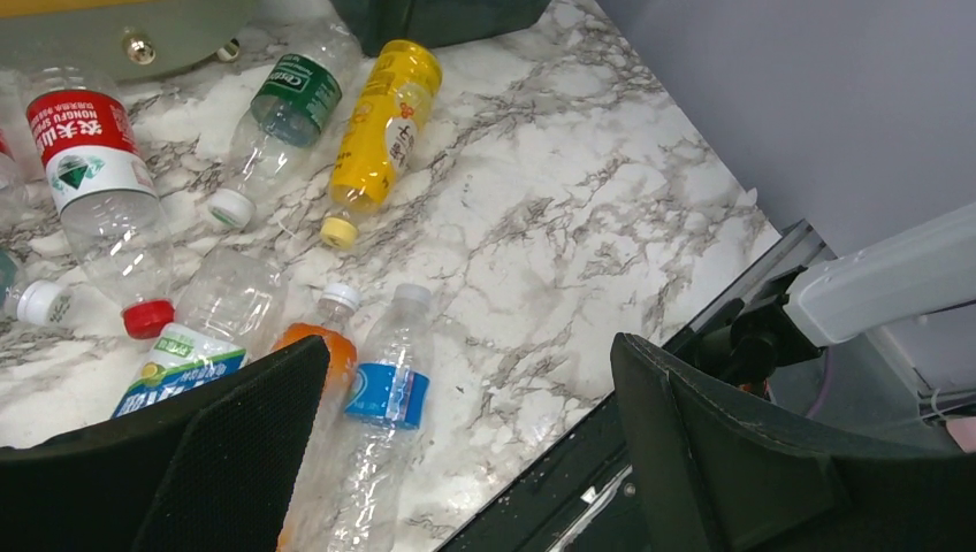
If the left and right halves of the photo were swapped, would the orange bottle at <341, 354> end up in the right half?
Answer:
yes
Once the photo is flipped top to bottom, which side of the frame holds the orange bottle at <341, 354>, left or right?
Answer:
left
